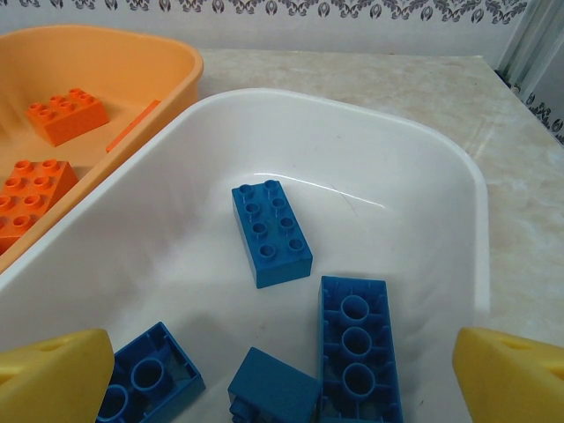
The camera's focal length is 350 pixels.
How long would a straight line from point (532, 345) to the white tray at (397, 211) be? Report lengths in centimetres. Say it as you would aloud.
Sixteen centimetres.
Along the viewing direction, how far away is point (151, 179)? Report lengths in centimetres. Say it as you would aloud.
Eighteen centimetres.
which of the white tray at (397, 211) and point (532, 345) does the camera see from farther away
The white tray at (397, 211).
How far away from the viewer does point (258, 40) sit? Report lengths in centimetres. Say it as you would aloud.
Forty-one centimetres.
depth from camera for point (86, 32)
Report lengths in centimetres. Say it as you would aloud.
Twenty-seven centimetres.
Of the two, point (188, 124) and point (112, 61), which one is farther back?
Point (112, 61).
